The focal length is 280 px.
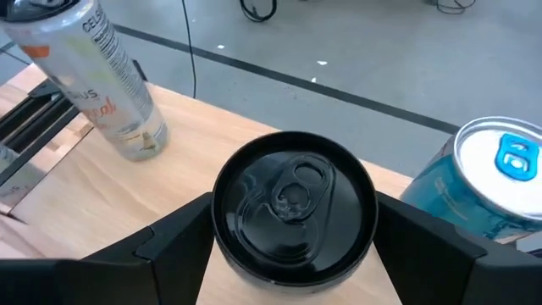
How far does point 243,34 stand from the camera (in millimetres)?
2034

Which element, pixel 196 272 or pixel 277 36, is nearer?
pixel 196 272

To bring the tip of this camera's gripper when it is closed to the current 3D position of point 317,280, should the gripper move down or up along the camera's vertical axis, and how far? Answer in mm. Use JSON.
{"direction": "down", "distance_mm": 20}

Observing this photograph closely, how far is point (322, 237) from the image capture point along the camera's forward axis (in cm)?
9.0

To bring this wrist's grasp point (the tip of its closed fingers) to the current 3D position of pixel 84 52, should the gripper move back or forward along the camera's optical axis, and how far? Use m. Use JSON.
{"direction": "forward", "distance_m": 0.069}

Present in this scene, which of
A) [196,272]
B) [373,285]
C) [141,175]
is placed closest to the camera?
[196,272]

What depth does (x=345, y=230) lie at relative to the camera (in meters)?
0.092

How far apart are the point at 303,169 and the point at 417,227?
0.134ft

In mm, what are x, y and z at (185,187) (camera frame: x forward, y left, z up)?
(272, 82, -33)

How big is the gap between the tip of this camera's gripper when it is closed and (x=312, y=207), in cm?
1.9

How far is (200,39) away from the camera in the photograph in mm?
2034

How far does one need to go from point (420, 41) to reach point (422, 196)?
213.1 centimetres

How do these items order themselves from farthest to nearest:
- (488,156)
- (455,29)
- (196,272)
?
(455,29)
(488,156)
(196,272)

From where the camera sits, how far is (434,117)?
1527 mm

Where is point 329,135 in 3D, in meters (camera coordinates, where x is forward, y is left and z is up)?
(1.496, -0.333, 0.103)

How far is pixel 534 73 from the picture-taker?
1.676 m

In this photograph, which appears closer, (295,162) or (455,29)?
(295,162)

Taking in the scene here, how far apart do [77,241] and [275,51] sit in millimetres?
1853

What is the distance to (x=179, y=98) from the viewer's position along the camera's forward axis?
1.096ft

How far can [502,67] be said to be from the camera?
67.46 inches

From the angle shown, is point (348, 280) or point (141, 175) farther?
point (141, 175)

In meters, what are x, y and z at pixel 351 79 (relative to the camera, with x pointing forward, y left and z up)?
(1.717, -0.521, 0.468)

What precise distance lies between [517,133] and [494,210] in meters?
0.042

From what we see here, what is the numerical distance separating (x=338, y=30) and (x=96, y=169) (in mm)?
2043

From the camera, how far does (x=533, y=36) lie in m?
1.851

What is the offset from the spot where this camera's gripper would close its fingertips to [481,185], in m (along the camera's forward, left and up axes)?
(0.008, -0.081, 0.005)

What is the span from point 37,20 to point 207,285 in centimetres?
21.4
